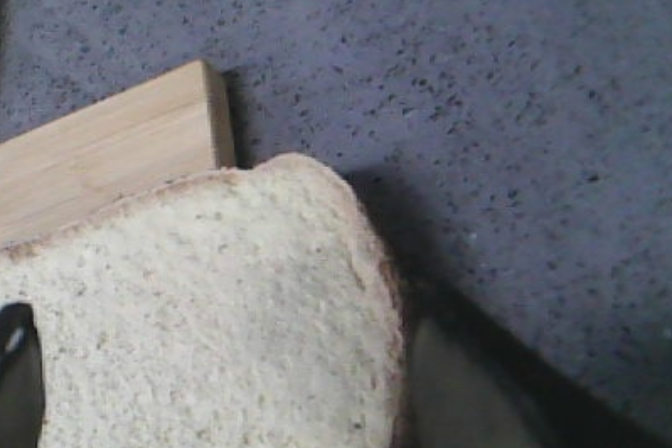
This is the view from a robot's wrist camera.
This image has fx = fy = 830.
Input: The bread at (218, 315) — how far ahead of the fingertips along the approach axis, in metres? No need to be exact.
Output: 0.09 m
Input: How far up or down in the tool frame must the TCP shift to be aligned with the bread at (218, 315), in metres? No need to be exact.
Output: 0.05 m down
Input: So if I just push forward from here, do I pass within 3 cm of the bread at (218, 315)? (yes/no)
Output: No
